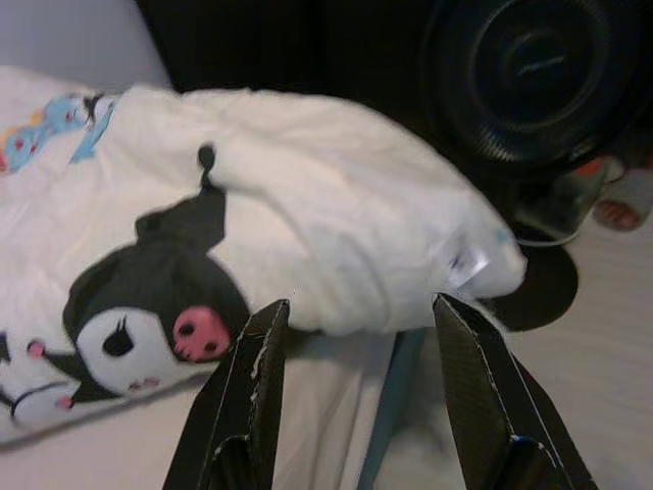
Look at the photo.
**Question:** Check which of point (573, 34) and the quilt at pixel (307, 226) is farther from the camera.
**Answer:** Point (573, 34).

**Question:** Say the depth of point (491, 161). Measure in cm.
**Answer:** Approx. 65.5 cm.

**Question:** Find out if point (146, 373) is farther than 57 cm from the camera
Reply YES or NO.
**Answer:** NO.

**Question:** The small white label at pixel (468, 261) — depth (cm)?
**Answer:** Approx. 30.7 cm.

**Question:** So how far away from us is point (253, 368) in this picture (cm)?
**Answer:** Approx. 8.2 cm.

